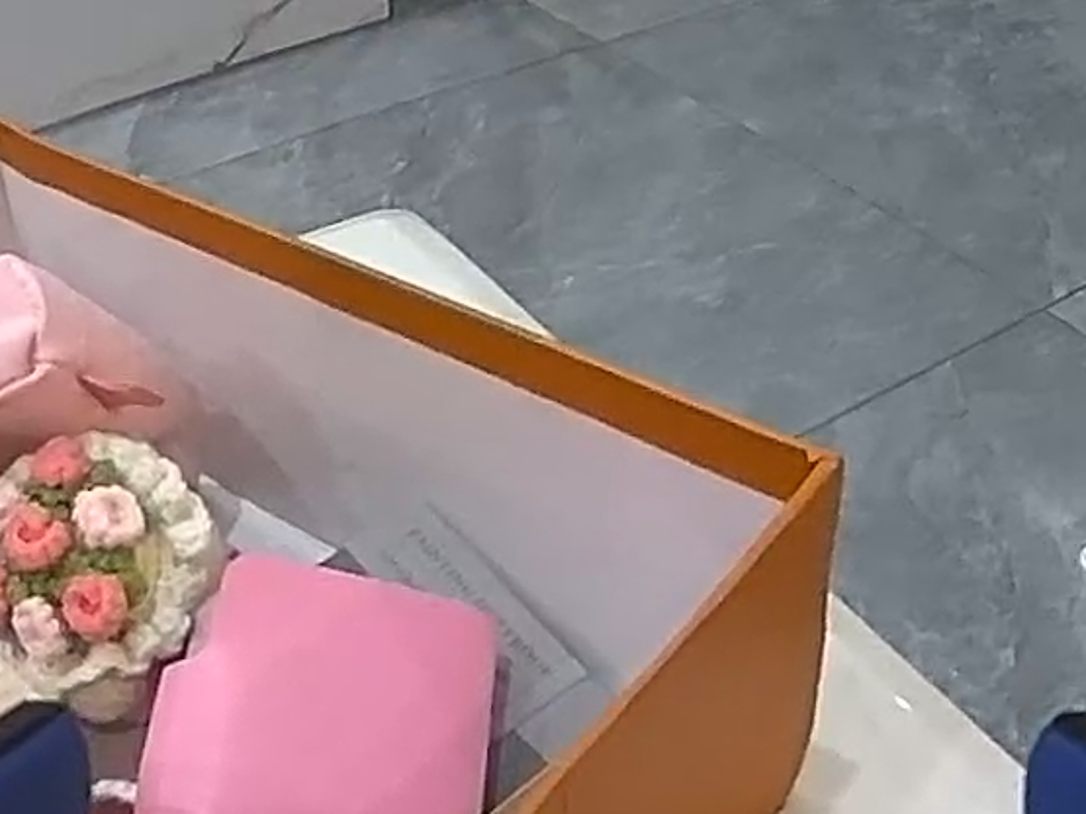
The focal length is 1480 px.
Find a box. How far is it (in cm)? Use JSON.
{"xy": [670, 537], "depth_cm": 34.3}
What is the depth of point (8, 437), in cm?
35.1
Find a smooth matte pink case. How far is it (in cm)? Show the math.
Position in the image: (321, 730)
Endpoints: (149, 723), (481, 796)
Apparent size = sqrt((481 - 149)**2 + (796 - 723)**2) = 340 px
Physical size ~ 7.8 cm
Depth = focal length * physical size / apparent size = 1480 * 7.8 / 340 = 34.0 cm
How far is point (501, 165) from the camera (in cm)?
143.9
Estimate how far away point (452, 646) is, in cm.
34.7
